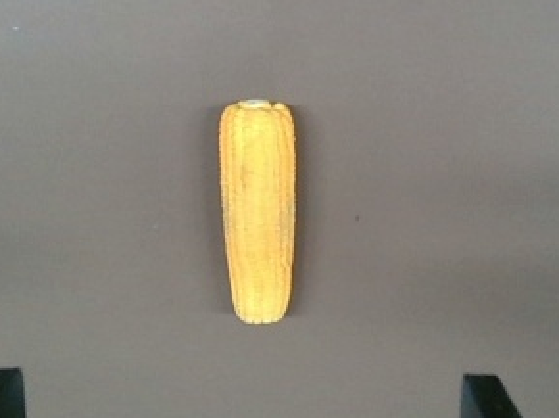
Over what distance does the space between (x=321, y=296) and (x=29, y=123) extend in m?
0.248

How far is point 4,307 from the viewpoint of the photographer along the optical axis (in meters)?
0.578

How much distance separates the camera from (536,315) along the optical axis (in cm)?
55.3

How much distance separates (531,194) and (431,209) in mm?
72

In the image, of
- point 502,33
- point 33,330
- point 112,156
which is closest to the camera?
point 502,33

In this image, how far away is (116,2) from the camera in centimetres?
51.4

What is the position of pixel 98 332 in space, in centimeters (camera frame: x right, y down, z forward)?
(-13.6, 9.2, 57.8)

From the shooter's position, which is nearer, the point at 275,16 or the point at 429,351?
the point at 275,16

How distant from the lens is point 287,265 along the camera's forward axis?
524 mm

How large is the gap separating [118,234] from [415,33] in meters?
0.261

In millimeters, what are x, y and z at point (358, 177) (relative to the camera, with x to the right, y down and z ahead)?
(57, -24, 535)

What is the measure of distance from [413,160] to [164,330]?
0.741 feet

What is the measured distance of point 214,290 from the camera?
56.3 centimetres

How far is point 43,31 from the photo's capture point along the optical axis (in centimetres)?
52.3

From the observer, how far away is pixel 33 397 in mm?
595

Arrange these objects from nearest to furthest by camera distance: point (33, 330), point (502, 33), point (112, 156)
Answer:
point (502, 33) → point (112, 156) → point (33, 330)

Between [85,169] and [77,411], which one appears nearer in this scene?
[85,169]

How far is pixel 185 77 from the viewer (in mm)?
525

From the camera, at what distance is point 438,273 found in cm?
54.9

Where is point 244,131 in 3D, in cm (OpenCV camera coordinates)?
(-2.3, -5.2, 48.8)

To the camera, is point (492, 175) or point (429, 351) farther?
point (429, 351)

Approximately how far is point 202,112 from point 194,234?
91 mm

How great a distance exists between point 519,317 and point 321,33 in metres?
0.254
